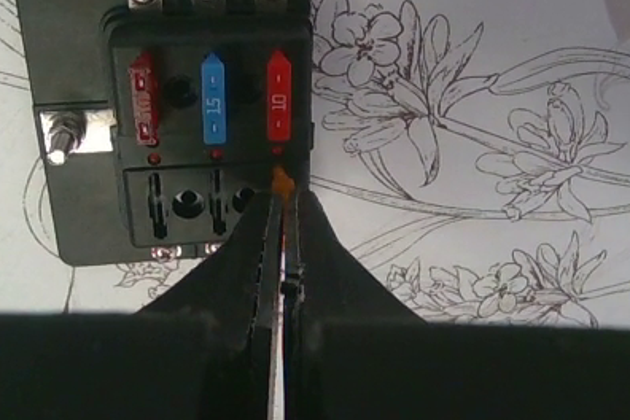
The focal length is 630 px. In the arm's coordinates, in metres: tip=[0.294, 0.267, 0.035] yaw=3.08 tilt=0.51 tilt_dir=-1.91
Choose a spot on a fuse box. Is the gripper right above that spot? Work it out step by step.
Fuse box: pixel (175, 129)
Spot straight below the gripper: (261, 184)
Error right in the picture ≈ -0.020 m
Error up in the picture ≈ 0.017 m
Picture right, in the arm's axes = (cos(yaw), sin(yaw)) = (cos(3.08), sin(3.08)) = (-0.998, 0.062)
Picture up, in the arm's axes = (-sin(yaw), cos(yaw)) = (-0.062, -0.998)
Move = error right × picture right + error up × picture up = -0.020 × (-0.998, 0.062) + 0.017 × (-0.062, -0.998) = (0.019, -0.018) m
Target = tip + move = (0.294, 0.267) + (0.019, -0.018) = (0.313, 0.249) m
Distance to move = √(0.019² + (-0.018)²) = 0.026 m
Lined up (within 0.02 m)? 0.026 ≥ 0.02, so no
